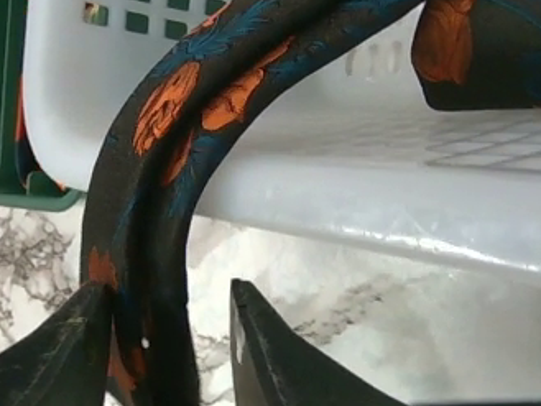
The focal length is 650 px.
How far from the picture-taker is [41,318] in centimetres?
41.2

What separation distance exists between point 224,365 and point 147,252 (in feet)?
0.56

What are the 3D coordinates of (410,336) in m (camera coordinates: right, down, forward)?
(0.046, 0.044, 0.220)

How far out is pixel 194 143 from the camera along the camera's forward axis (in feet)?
0.41

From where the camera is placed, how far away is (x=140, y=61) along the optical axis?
208 mm

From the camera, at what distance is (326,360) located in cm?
9.8

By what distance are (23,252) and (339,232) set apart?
1.243ft

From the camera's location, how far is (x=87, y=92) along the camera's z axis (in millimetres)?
196

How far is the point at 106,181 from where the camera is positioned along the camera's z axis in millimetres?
134

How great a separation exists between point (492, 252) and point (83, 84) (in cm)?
14.4

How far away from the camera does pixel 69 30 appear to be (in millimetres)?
197

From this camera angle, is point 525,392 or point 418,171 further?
point 525,392

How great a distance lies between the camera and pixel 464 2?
0.465 ft

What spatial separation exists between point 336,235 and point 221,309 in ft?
0.61

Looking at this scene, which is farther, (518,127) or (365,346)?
(365,346)

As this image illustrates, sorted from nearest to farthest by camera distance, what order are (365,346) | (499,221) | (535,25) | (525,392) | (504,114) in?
(499,221)
(535,25)
(504,114)
(525,392)
(365,346)

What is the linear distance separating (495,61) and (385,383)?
0.12 meters

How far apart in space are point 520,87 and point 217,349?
0.18 m

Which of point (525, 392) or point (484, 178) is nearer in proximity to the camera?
point (484, 178)

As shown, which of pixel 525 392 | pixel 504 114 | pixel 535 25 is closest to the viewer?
pixel 535 25

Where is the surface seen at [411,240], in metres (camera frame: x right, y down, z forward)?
(0.021, 0.006, 0.098)

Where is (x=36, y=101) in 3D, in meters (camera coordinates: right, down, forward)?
(-0.072, -0.031, 0.192)

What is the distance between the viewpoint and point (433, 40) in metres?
0.15
